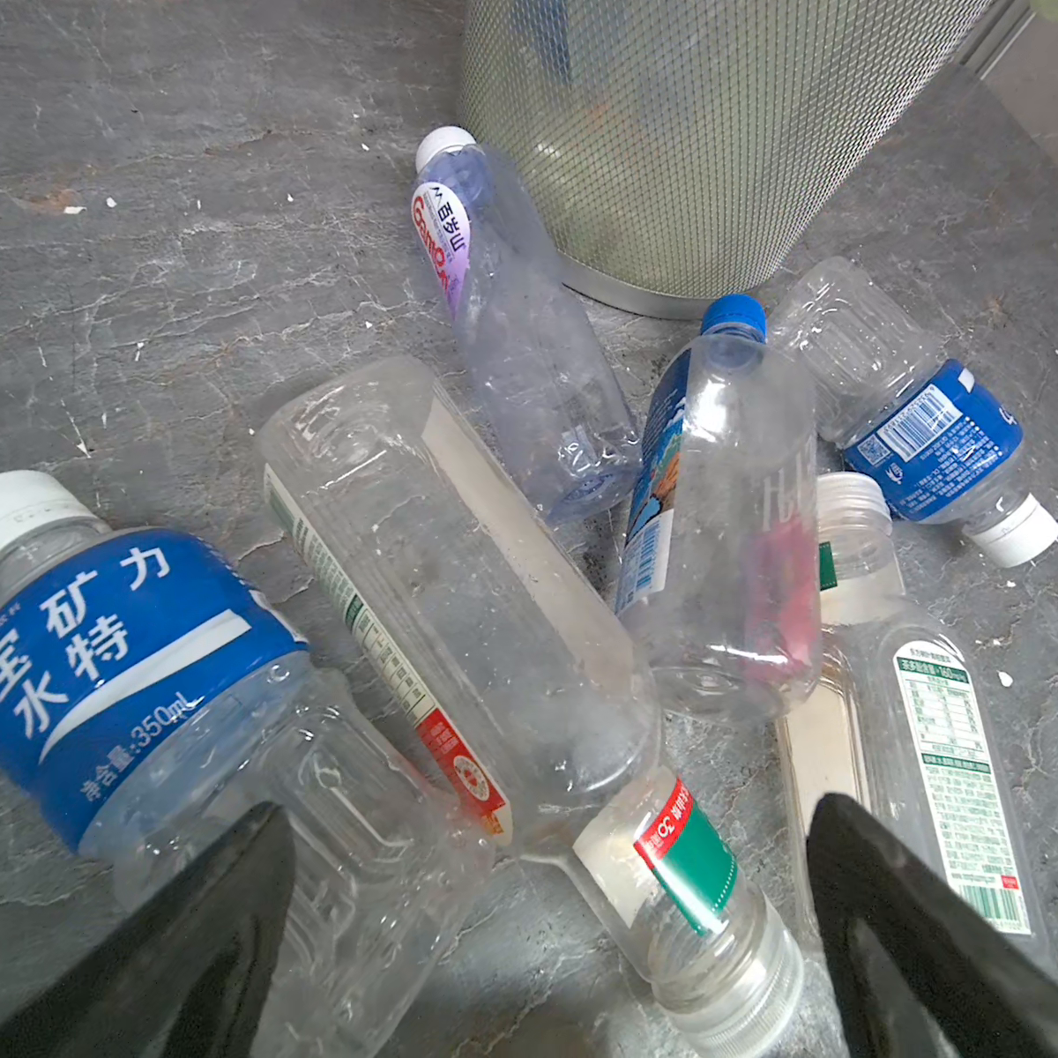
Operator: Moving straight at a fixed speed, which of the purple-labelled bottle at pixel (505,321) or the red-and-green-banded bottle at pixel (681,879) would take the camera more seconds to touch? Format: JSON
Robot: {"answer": "the purple-labelled bottle"}
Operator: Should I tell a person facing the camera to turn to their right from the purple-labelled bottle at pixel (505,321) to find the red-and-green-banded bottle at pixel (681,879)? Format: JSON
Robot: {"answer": "no"}
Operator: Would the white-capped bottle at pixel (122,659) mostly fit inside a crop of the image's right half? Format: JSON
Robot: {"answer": "no"}
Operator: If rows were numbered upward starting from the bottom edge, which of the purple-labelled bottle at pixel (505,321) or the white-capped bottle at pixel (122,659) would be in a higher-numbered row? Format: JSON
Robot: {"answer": "the purple-labelled bottle"}
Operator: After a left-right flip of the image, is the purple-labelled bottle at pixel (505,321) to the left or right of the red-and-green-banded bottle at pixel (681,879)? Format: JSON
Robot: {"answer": "right"}
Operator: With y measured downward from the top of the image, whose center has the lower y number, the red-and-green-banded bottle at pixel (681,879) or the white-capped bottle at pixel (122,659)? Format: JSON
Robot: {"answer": "the white-capped bottle"}
